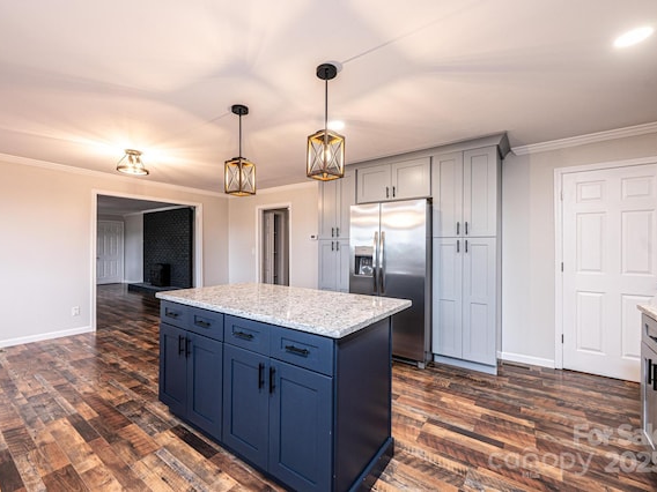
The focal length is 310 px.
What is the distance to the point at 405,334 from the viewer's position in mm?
3379

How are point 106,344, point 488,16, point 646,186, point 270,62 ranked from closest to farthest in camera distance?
point 488,16 < point 270,62 < point 646,186 < point 106,344

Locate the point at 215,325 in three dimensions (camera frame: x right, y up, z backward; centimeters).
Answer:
(-72, -50, -193)

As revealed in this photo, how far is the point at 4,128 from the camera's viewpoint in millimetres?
2881

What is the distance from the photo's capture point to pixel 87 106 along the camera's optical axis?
8.05 feet

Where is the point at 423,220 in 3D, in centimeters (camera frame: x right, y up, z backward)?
(100, 27, -323)

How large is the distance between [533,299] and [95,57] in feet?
14.2

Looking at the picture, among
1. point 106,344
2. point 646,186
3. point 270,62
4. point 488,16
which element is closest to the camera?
point 488,16

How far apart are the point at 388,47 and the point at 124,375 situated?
3.57m

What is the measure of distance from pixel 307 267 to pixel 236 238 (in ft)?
6.40

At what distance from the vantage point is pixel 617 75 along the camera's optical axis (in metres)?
2.06

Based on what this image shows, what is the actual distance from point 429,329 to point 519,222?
1.56 m

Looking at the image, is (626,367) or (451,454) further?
(626,367)

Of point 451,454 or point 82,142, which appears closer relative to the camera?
point 451,454

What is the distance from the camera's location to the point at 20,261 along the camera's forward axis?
3.83 m

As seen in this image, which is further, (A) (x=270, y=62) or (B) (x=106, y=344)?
(B) (x=106, y=344)

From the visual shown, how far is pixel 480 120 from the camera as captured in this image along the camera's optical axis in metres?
2.75

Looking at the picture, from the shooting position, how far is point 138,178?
5.00 meters

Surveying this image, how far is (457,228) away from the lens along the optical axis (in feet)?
10.8

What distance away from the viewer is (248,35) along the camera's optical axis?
1.66m

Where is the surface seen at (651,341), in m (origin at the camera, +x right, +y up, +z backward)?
(1.83, -0.54, -1.77)

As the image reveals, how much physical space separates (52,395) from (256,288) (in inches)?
75.7

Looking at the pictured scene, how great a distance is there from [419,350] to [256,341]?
2179 mm
